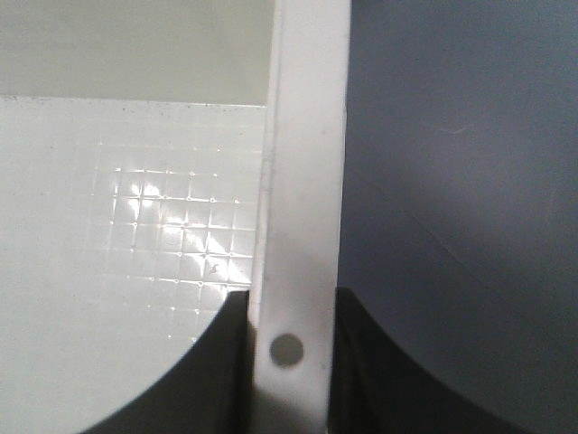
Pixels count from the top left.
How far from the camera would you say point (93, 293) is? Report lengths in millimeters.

~309 millimeters

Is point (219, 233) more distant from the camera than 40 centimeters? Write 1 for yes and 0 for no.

0

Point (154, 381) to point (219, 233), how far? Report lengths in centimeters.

~10.3 centimeters

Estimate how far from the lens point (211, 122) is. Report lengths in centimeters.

~31.2 centimeters

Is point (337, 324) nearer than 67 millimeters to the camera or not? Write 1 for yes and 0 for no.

0

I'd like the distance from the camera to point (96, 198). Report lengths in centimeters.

~32.0 centimeters

